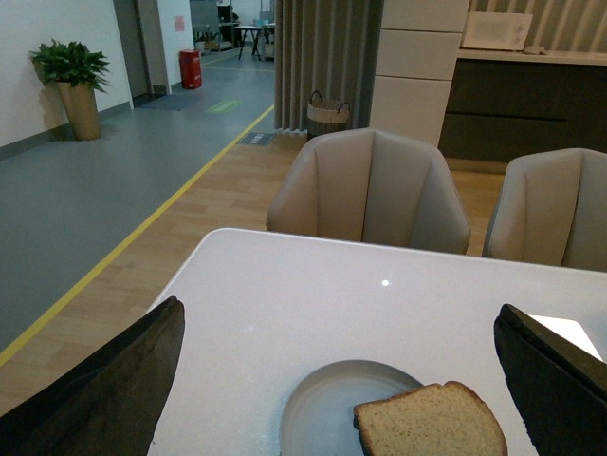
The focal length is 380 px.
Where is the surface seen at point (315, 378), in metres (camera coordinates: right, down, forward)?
(0.016, 0.185, 0.482)

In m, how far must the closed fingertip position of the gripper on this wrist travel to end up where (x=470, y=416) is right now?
0.40

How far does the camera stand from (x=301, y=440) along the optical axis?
1.402 ft

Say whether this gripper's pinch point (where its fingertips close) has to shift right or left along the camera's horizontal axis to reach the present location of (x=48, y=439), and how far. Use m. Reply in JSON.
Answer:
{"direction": "left", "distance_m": 0.047}

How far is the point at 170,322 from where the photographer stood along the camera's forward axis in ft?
0.29

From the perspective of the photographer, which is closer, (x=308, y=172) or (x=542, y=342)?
(x=542, y=342)

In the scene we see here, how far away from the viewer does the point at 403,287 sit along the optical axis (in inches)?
27.32

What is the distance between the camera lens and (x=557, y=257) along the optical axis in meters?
0.88

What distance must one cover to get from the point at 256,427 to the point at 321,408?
0.264 feet

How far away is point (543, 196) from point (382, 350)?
1.876 ft

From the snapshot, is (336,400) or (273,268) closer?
(336,400)

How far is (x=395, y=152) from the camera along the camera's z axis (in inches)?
35.65

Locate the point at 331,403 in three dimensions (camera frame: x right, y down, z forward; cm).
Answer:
(3.5, 21.0, 46.8)

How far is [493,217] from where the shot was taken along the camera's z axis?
0.86 m

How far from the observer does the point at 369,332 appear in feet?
1.95

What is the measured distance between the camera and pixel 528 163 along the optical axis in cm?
85.2

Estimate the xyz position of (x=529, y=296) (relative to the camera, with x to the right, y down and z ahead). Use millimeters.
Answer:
(409, 114, 678)

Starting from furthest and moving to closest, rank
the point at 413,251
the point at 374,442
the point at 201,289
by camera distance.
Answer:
the point at 413,251 > the point at 201,289 > the point at 374,442

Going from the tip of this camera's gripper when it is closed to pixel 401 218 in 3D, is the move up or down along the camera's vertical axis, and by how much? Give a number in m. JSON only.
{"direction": "up", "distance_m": 0.059}

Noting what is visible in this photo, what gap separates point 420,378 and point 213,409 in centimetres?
27.5

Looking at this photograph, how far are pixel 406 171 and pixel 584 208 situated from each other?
0.40 m

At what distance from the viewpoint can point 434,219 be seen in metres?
0.88

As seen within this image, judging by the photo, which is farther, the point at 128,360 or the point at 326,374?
the point at 326,374

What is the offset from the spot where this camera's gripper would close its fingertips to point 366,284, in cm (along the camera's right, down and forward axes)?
(10.8, 7.3, 59.9)

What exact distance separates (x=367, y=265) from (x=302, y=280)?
141 mm

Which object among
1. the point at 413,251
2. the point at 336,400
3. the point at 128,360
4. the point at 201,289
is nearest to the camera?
the point at 128,360

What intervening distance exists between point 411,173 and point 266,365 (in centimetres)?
58.0
